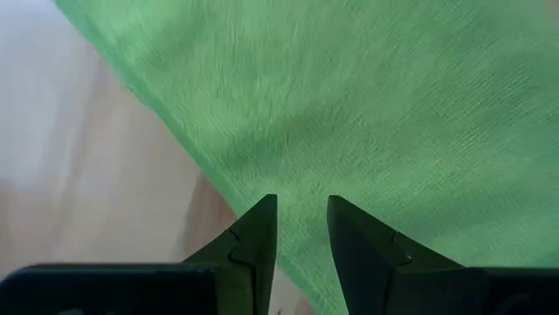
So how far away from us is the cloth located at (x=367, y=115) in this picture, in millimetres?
The depth is 126 mm.
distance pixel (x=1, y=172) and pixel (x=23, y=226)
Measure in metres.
About 0.032 m.
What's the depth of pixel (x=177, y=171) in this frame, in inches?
About 5.6 in.
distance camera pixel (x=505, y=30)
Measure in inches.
Depth: 4.6 in.
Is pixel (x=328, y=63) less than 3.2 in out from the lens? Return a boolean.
False
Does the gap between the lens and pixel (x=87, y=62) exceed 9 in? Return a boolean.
False
